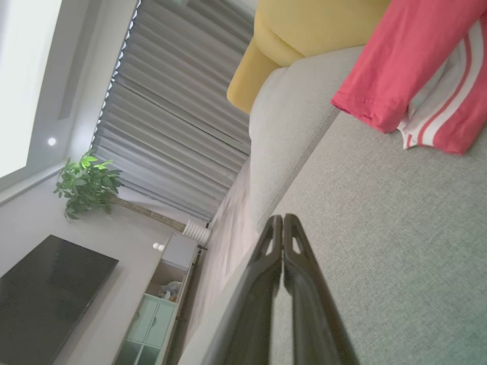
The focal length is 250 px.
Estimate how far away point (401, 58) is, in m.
0.20
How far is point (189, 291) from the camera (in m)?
2.89
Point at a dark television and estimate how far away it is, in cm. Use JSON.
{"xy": [31, 299], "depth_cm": 191.9}
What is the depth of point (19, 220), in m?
2.45
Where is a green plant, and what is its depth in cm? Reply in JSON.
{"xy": [88, 183], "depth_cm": 278.9}
